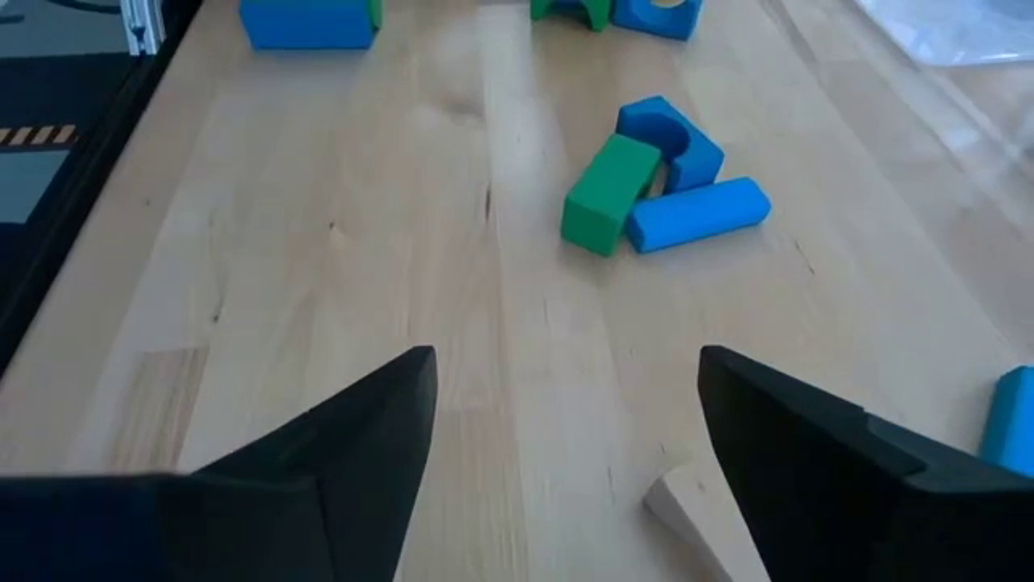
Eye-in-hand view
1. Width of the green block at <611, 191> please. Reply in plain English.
The estimated width of the green block at <611, 191> is 3.1 centimetres.
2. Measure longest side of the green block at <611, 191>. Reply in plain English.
The estimated length of the green block at <611, 191> is 6.7 centimetres.
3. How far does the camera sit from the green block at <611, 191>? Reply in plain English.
From the look of it, the green block at <611, 191> is 26.5 centimetres from the camera.
